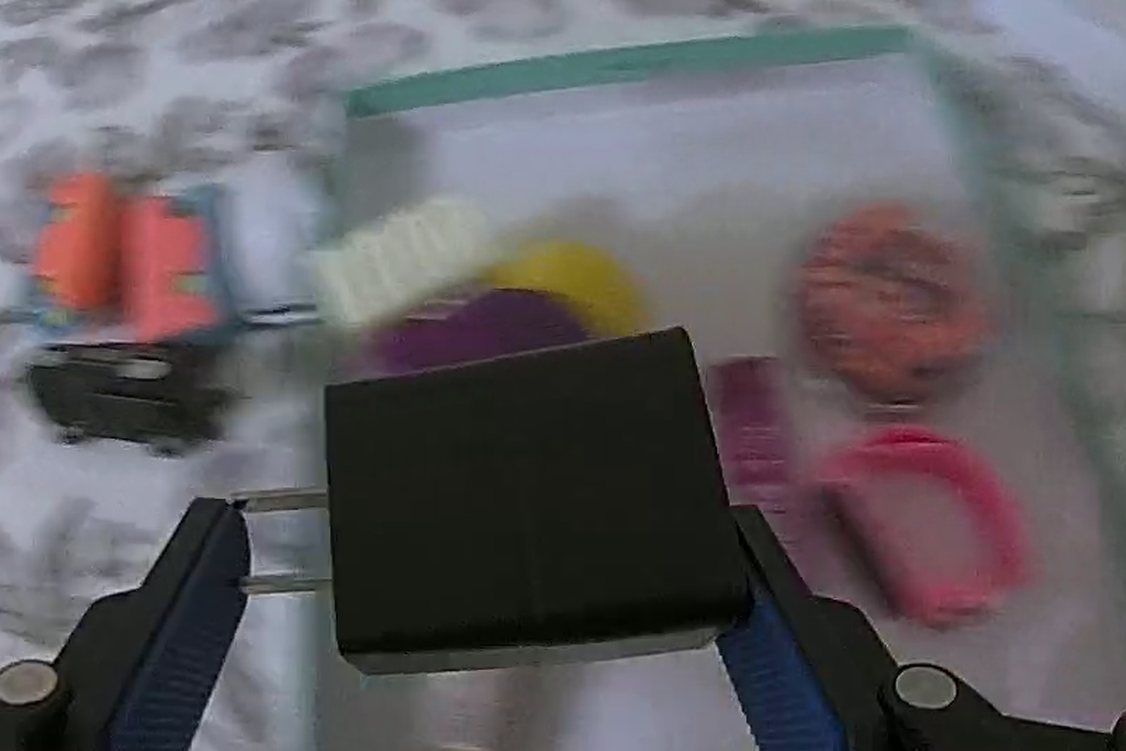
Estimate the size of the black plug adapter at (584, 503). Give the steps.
Actual size ~ 4.9 cm
Edges: (330, 542), (725, 483)
Apparent size = sqrt((725 - 330)**2 + (542 - 483)**2) = 399 px
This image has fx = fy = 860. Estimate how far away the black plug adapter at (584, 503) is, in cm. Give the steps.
Depth = focal length * actual size / apparent size = 860 * 4.9 / 399 = 10.6 cm
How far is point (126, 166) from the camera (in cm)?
36.9
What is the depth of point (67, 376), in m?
0.272
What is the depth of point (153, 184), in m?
0.360
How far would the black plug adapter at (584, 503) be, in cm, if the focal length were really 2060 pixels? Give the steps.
Depth = focal length * actual size / apparent size = 2060 * 4.9 / 399 = 25.3 cm
